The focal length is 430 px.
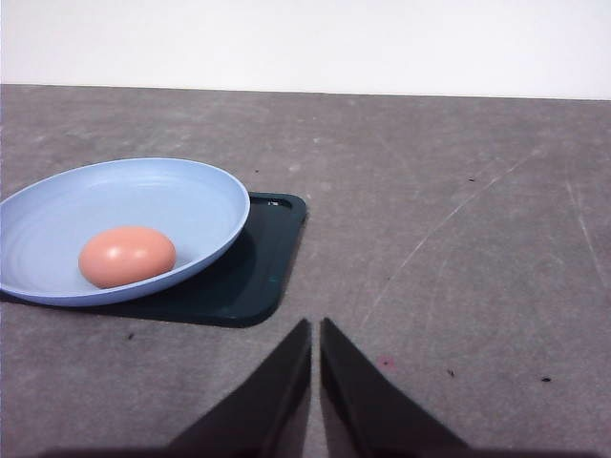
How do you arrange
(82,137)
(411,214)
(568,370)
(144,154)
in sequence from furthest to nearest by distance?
(82,137), (144,154), (411,214), (568,370)

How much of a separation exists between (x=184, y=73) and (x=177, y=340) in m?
0.56

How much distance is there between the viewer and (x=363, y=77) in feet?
2.24

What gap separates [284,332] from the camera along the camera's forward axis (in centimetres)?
27.7

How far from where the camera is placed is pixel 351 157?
1.624 feet

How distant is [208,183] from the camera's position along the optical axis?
1.308ft

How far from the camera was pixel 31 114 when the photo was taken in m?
0.62

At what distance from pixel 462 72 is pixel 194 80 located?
1.403ft

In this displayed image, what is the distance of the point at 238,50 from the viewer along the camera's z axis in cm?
68.1

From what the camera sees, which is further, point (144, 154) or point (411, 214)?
point (144, 154)

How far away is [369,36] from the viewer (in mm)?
650

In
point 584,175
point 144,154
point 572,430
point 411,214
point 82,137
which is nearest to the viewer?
point 572,430

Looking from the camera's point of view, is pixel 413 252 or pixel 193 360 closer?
pixel 193 360

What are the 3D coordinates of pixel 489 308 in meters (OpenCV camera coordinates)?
(0.119, 0.055, 0.293)

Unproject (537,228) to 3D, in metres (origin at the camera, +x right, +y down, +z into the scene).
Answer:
(0.193, 0.000, 0.374)

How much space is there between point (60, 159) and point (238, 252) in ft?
0.95

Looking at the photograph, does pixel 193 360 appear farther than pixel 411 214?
No

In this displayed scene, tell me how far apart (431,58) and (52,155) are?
534mm

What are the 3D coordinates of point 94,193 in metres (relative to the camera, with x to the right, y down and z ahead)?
(-0.199, -0.032, 0.394)

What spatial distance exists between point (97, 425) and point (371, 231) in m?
0.24

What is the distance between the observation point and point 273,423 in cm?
7.1

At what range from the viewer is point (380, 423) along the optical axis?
7.2 cm

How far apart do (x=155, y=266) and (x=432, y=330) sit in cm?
18.3
